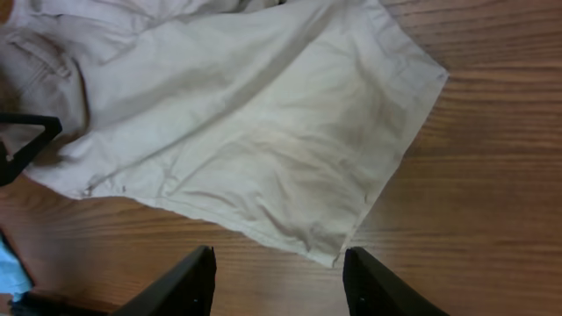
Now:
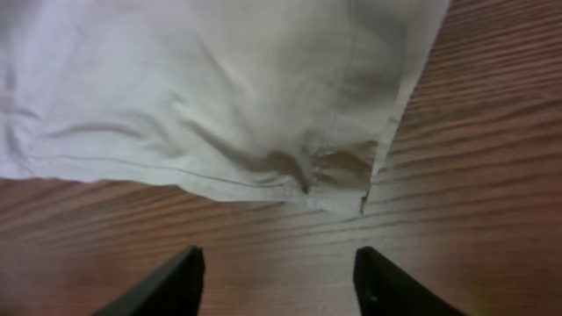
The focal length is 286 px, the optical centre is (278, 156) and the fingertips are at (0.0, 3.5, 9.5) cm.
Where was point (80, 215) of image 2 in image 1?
[177, 235]
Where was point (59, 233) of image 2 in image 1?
[159, 242]
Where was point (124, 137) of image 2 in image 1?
[225, 204]
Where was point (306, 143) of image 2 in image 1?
[313, 227]
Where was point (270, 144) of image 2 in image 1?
[296, 224]
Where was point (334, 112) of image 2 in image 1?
[329, 217]
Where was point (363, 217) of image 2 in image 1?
[335, 269]
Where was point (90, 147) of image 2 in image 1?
[202, 202]
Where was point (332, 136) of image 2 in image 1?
[326, 227]
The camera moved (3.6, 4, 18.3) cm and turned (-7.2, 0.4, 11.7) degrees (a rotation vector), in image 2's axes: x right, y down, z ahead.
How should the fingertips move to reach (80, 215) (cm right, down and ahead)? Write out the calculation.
Same point in image 1: (177, 235)
Lens distortion: small
Corrected for the turn = (177, 235) rotated by (7.2, -0.4, -11.7) degrees = (192, 216)
Disparity in x = 192 - 80 = 112 px
Pixels from centre = 192 - 278 = -86 px
Depth = (focal length × move right - pixels from centre × move ahead) / disparity = (286 × 3.6 - (-86) × 18.3) / 112 = (1029.6 - (-1573.8)) / 112 = 2603.4 / 112 = 23.2 cm
Right of the camera ≈ -16.3 cm
Down from the camera ≈ 4.8 cm
Offset = (right, down, depth) - fingertips = (-16.3, 4.8, 23.2) - (0.0, 3.5, 9.5) = (-16.3, 1.3, 13.7) cm
Is that point where the fingertips would close? no
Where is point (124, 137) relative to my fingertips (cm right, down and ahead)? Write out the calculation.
Same point in image 1: (225, 204)
Lens distortion: small
Corrected for the turn = (225, 204) rotated by (7.2, -0.4, -11.7) degrees = (231, 178)
Disparity in x = 231 - 124 = 107 px
Pixels from centre = 231 - 278 = -47 px
Depth = (focal length × move right - pixels from centre × move ahead) / disparity = (286 × 3.6 - (-47) × 18.3) / 107 = (1029.6 - (-860.1)) / 107 = 1889.7 / 107 = 17.7 cm
Right of the camera = (x - centre x) × depth / focal length = (124 - 278) × 17.7 / 286 = -9.5 cm
Down from the camera = (y - centre y) × depth / focal length = (137 - 156) × 17.7 / 286 = -1.2 cm
Offset = (right, down, depth) - fingertips = (-9.5, -1.2, 17.7) - (0.0, 3.5, 9.5) = (-9.5, -4.7, 8.2) cm
Is that point where the fingertips would close? no
